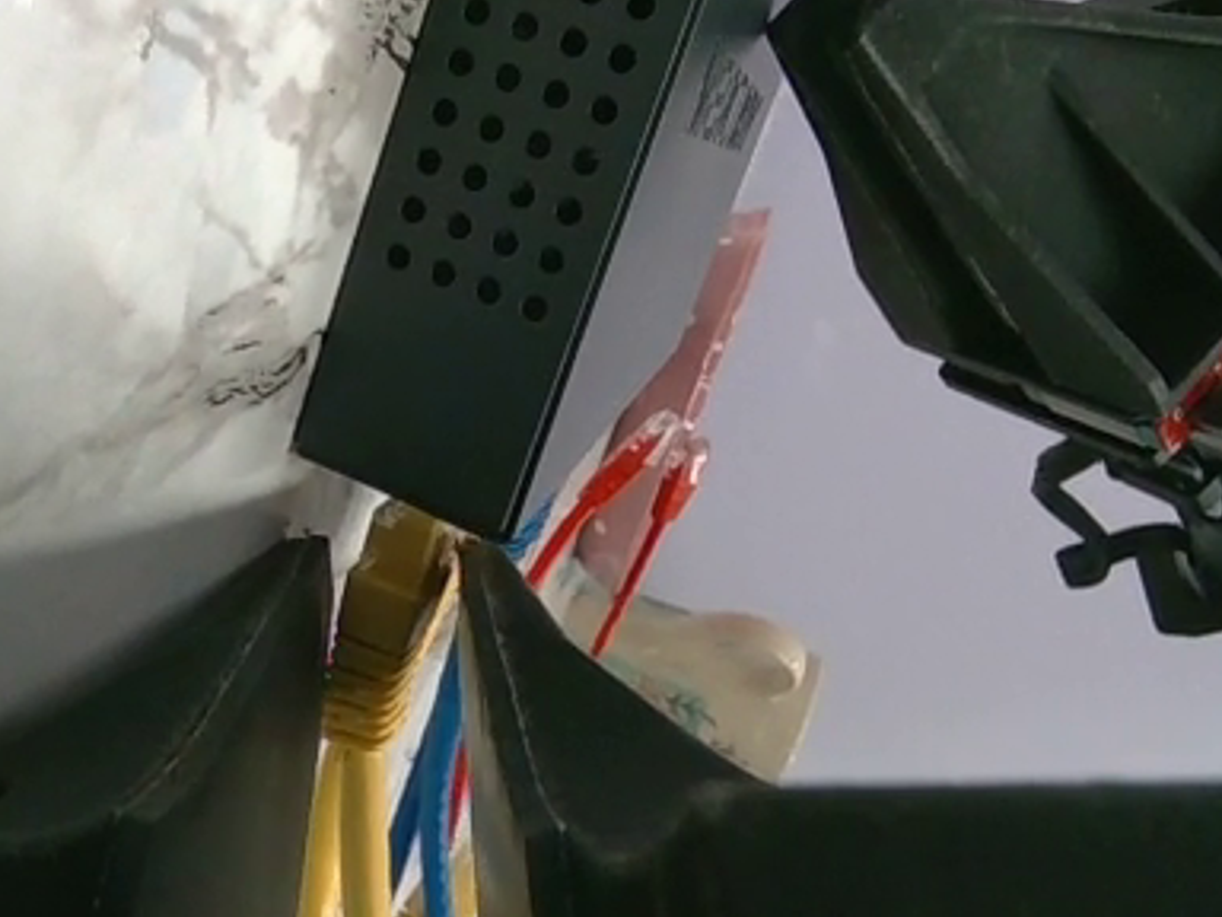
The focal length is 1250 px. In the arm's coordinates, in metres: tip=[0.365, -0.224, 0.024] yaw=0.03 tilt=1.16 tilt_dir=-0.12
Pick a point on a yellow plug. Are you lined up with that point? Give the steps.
Yellow plug: pixel (393, 600)
Going straight down, the gripper lands at: (378, 563)
Gap right in the image: about -0.003 m
Gap up in the image: about -0.001 m
Image right, in the arm's axes = (cos(yaw), sin(yaw)) = (cos(0.03), sin(0.03)) = (1.000, 0.030)
Image up, in the arm's axes = (-sin(yaw), cos(yaw)) = (-0.030, 1.000)
Move = gap right * image right + gap up * image up = -0.003 * (1.000, 0.030) + (-0.001) * (-0.030, 1.000) = (-0.003, -0.001) m
Target = tip + move = (0.365, -0.224) + (-0.003, -0.001) = (0.362, -0.225) m
Distance to move = sqrt((-0.003)^2 + (-0.001)^2) = 0.003 m
Lined up (within 0.02 m)? 0.003 < 0.02, so yes
